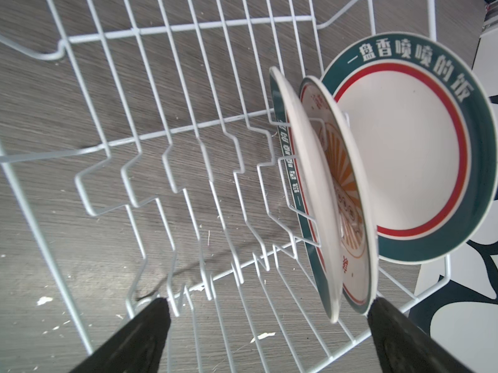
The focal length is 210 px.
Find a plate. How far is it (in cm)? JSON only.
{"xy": [410, 95], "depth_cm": 14.0}
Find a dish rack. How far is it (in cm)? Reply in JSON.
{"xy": [287, 251], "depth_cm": 27.3}
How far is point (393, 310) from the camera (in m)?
0.081
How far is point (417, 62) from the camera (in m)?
0.131
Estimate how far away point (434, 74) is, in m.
0.126
